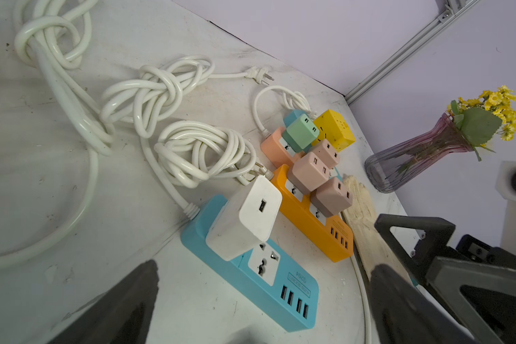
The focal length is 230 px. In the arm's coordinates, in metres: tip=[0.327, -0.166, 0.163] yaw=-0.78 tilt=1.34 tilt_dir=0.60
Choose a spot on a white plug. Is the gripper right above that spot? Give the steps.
White plug: at (241, 227)
Spot straight below the gripper: (150, 334)
Error right in the image ≈ 0.023 m
Error up in the image ≈ 0.054 m
Image right, in the arm's axes = (cos(yaw), sin(yaw)) = (cos(-0.78), sin(-0.78)) = (0.711, -0.703)
Image up, in the arm's axes = (-sin(yaw), cos(yaw)) = (0.703, 0.711)
Move = error right · image right + error up · image up = 0.023 · (0.711, -0.703) + 0.054 · (0.703, 0.711) = (0.054, 0.022) m
Target = tip + move = (0.327, -0.166) + (0.054, 0.022) = (0.381, -0.144) m
Distance to move = √(0.054² + 0.022²) = 0.058 m
Lined up (within 0.02 m)? 0.058 ≥ 0.02, so no
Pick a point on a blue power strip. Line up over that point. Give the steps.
Blue power strip: at (287, 300)
Spot straight below the gripper: (150, 334)
Error right in the image ≈ 0.114 m
Error up in the image ≈ 0.033 m
Image right, in the arm's axes = (cos(yaw), sin(yaw)) = (cos(-0.78), sin(-0.78)) = (0.711, -0.703)
Image up, in the arm's axes = (-sin(yaw), cos(yaw)) = (0.703, 0.711)
Move = error right · image right + error up · image up = 0.114 · (0.711, -0.703) + 0.033 · (0.703, 0.711) = (0.104, -0.057) m
Target = tip + move = (0.327, -0.166) + (0.104, -0.057) = (0.431, -0.223) m
Distance to move = √(0.104² + (-0.057)²) = 0.119 m
Lined up already (within 0.02 m)? 0.119 ≥ 0.02, so no
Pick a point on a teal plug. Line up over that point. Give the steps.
Teal plug: at (301, 133)
Spot straight below the gripper: (150, 334)
Error right in the image ≈ 0.126 m
Error up in the image ≈ 0.242 m
Image right, in the arm's axes = (cos(yaw), sin(yaw)) = (cos(-0.78), sin(-0.78)) = (0.711, -0.703)
Image up, in the arm's axes = (-sin(yaw), cos(yaw)) = (0.703, 0.711)
Move = error right · image right + error up · image up = 0.126 · (0.711, -0.703) + 0.242 · (0.703, 0.711) = (0.260, 0.083) m
Target = tip + move = (0.327, -0.166) + (0.260, 0.083) = (0.587, -0.083) m
Distance to move = √(0.260² + 0.083²) = 0.273 m
Lined up already (within 0.02 m)? 0.273 ≥ 0.02, so no
